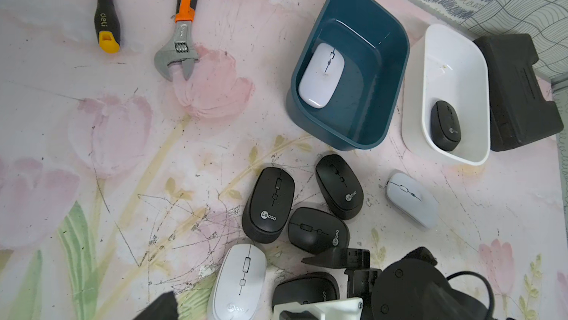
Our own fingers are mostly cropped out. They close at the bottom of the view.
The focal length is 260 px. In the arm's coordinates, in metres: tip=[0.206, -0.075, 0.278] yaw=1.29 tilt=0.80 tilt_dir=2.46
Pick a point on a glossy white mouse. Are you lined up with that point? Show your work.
Glossy white mouse: at (407, 193)
Spot straight below the gripper: (227, 255)
Offset right in the image ≈ 0.289 m
Offset up in the image ≈ 0.083 m
Image right, in the arm's axes = (cos(yaw), sin(yaw)) = (cos(1.29), sin(1.29)) = (0.277, 0.961)
Image up, in the arm's axes = (-sin(yaw), cos(yaw)) = (-0.961, 0.277)
Move = offset right × image right + offset up × image up = 0.289 × (0.277, 0.961) + 0.083 × (-0.961, 0.277) = (0.000, 0.301) m
Target = tip + move = (0.206, -0.075) + (0.000, 0.301) = (0.206, 0.226) m
Length of the move = √(0.000² + 0.301²) = 0.301 m
Lined up (within 0.02 m)? 0.301 ≥ 0.02, so no
